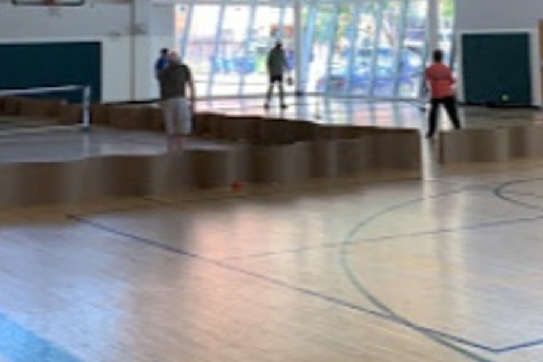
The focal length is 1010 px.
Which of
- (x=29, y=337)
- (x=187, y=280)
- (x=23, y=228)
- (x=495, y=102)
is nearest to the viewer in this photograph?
(x=29, y=337)

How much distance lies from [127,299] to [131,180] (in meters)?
4.89

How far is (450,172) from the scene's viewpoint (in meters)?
12.8

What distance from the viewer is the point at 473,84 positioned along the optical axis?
2598 cm

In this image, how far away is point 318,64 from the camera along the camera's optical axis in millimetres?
33140

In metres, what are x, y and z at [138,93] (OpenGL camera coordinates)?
(-3.79, 2.51, -28.69)

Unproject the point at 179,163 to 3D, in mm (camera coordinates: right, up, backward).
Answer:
(-1054, 199, -11559)

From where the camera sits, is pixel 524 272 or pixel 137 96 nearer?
pixel 524 272

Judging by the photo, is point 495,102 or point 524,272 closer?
point 524,272

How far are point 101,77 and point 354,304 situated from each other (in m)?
22.8

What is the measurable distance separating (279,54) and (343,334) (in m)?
19.9

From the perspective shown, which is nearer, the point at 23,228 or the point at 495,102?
the point at 23,228

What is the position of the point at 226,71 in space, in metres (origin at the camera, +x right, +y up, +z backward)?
(-1.45, 3.57, -32.88)

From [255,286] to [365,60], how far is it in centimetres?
2493

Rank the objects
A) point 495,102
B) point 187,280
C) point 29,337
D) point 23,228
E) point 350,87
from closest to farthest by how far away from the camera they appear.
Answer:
point 29,337 < point 187,280 < point 23,228 < point 495,102 < point 350,87

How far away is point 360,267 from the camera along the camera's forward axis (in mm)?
7251

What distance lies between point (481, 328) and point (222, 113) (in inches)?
687

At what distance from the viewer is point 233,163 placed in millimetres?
11960

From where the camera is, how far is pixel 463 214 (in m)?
9.55

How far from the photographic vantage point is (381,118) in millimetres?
21184

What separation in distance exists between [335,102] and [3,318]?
21845 millimetres

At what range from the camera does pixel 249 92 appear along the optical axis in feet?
109

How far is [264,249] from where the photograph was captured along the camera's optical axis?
26.5ft
